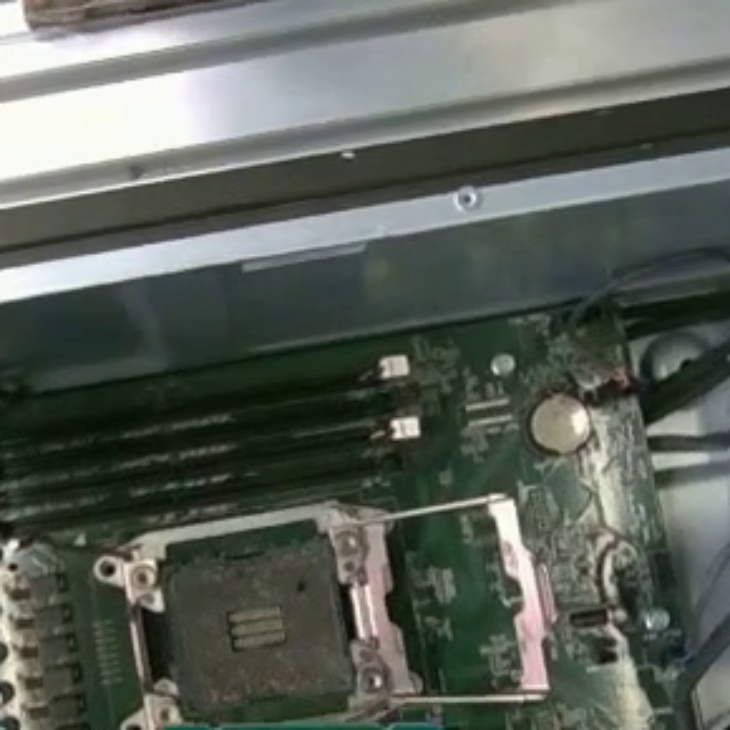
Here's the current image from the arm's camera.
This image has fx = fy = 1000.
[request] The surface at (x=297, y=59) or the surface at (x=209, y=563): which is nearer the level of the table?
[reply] the surface at (x=297, y=59)
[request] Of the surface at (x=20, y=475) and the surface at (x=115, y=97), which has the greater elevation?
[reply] the surface at (x=20, y=475)
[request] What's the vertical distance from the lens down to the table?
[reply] ~360 mm
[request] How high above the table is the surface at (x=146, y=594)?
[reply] ~21 mm
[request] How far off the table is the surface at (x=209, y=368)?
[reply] ~17 mm
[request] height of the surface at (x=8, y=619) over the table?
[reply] ~20 mm
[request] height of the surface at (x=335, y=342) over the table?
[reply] ~17 mm
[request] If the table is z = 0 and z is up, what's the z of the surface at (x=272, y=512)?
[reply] ~18 mm
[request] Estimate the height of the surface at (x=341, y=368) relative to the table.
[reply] ~16 mm
